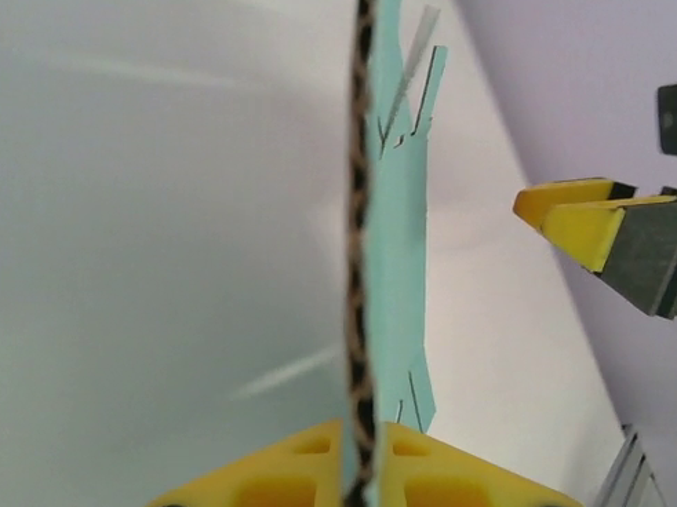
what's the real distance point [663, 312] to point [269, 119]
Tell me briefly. ~29.8 cm
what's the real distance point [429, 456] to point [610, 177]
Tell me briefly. ~73.2 cm
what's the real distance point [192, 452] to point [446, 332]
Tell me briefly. ~27.0 cm
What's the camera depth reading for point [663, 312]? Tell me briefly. Roughly 27.9 cm.
